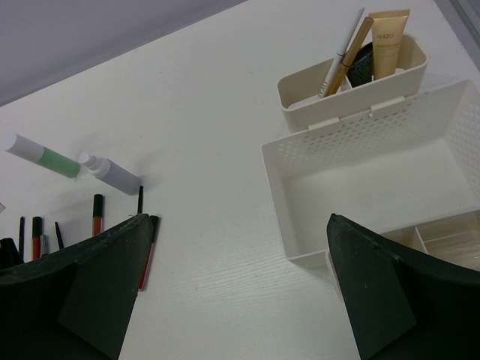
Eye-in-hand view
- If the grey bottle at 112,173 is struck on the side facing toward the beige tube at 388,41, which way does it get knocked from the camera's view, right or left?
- left
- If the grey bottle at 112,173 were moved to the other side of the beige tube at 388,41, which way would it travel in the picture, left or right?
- right
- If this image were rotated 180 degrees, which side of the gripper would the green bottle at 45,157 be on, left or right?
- right
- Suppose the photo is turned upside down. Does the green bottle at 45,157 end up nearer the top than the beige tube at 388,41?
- yes
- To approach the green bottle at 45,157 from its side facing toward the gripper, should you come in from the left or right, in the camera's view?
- right
